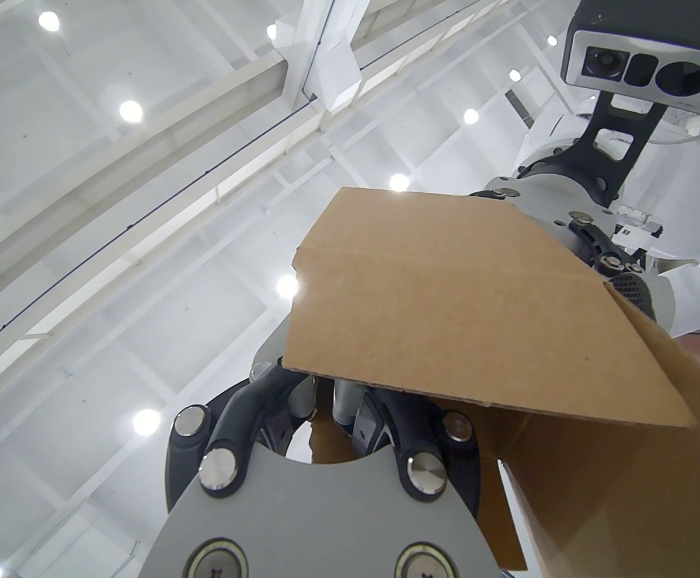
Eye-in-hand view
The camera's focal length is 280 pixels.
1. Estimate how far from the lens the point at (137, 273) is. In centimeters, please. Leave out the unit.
310.7
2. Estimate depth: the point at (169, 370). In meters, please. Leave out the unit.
3.389
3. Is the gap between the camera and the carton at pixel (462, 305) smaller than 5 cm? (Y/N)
N
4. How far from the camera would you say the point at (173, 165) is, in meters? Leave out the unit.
3.029
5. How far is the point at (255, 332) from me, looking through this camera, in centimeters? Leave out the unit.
348.8
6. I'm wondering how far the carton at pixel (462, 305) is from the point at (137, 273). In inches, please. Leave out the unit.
155.7
